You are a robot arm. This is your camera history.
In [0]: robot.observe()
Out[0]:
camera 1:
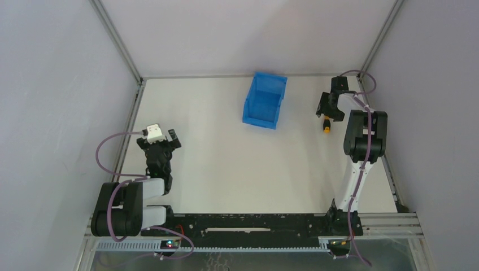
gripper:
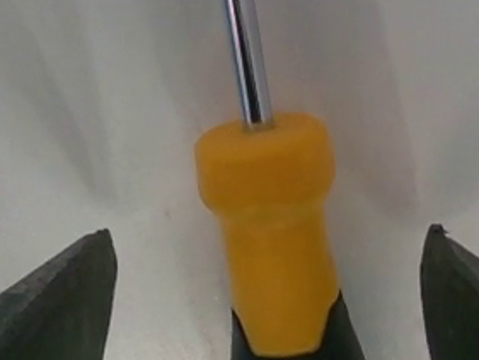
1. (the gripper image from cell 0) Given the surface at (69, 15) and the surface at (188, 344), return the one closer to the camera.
surface at (69, 15)
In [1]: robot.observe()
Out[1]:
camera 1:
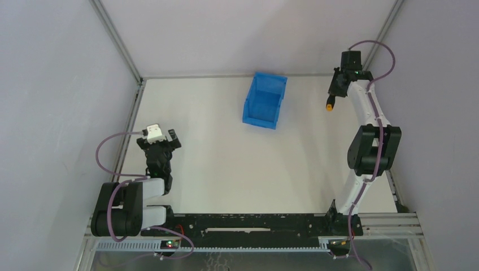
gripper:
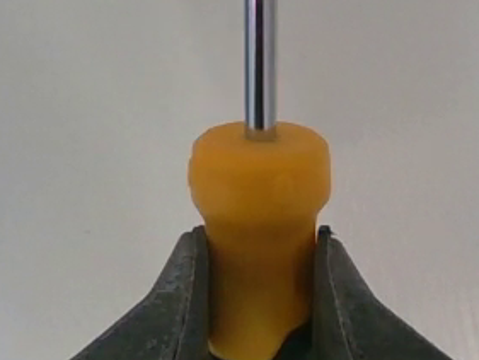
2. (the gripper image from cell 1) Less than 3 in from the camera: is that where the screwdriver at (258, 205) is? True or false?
False
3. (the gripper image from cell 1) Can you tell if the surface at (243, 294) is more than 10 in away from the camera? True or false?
False
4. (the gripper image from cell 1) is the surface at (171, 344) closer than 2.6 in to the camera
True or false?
False
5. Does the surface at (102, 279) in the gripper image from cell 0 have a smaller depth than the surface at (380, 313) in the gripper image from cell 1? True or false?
False
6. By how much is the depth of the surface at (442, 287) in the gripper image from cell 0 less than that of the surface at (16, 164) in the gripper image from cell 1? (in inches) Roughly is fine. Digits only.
5
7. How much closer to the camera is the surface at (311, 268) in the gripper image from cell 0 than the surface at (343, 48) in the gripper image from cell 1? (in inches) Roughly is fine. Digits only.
3
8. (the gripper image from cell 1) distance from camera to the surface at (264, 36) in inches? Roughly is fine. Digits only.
5
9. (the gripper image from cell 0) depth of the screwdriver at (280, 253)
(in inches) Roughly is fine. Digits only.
5
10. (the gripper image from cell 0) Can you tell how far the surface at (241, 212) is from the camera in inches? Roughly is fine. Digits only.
5
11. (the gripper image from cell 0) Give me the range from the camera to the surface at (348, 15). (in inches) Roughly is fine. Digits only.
6
